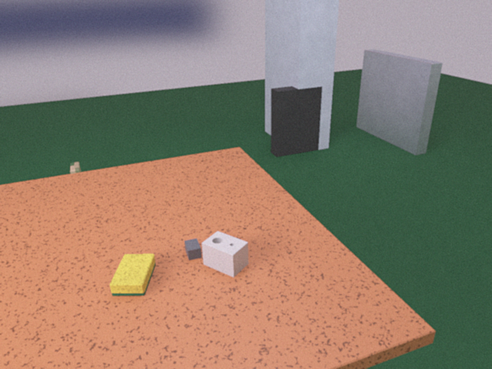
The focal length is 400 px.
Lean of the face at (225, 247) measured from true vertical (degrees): 89
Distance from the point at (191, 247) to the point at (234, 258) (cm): 11
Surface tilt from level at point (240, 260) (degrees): 90
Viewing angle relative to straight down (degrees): 64
